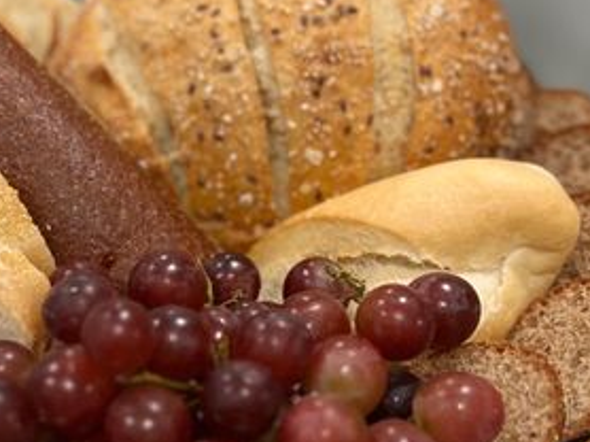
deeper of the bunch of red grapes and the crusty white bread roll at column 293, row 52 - the crusty white bread roll
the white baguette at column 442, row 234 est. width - 4.9 centimetres
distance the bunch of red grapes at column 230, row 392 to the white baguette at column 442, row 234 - 8.9 centimetres
